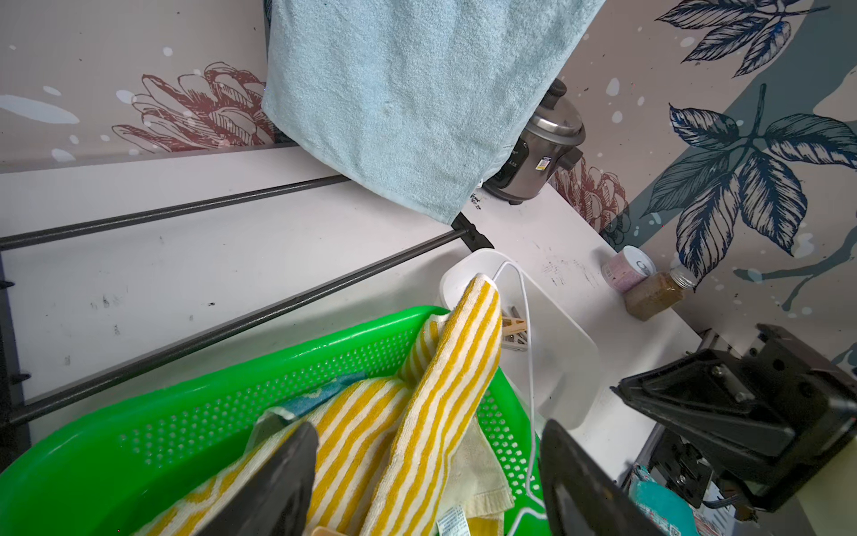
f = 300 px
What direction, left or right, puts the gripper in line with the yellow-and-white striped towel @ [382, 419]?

left

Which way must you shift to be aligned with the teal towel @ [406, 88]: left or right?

left

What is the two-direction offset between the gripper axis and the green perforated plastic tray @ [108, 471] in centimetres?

23 cm left / 14 cm down

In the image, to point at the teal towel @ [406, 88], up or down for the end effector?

up

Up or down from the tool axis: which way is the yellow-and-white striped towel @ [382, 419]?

down

